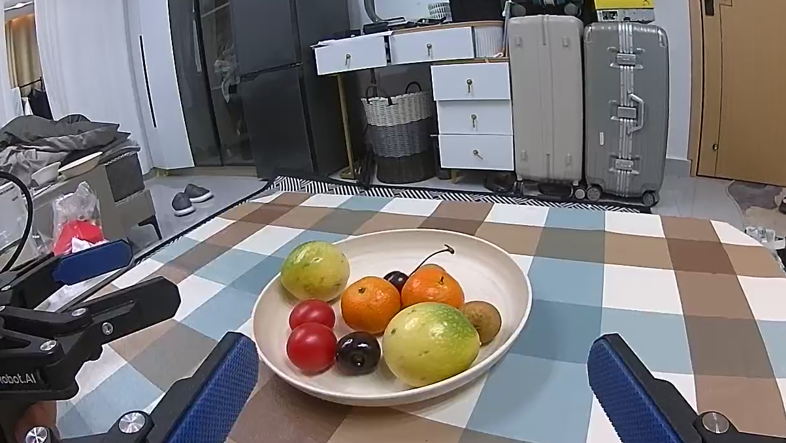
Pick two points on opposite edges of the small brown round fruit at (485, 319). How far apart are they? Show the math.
Actual size ~ 2.6 cm
Opposite edges: (474, 301), (495, 336)
Size in the image = sqrt((495 - 474)**2 + (336 - 301)**2) = 41 px
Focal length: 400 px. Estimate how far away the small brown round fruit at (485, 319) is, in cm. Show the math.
Depth = focal length * actual size / size in the image = 400 * 2.6 / 41 = 25.4 cm
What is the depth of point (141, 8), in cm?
237.3
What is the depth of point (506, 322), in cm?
26.3
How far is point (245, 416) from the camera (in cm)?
21.0
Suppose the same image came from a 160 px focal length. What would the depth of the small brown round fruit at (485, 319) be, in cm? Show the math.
Depth = focal length * actual size / size in the image = 160 * 2.6 / 41 = 10.1 cm
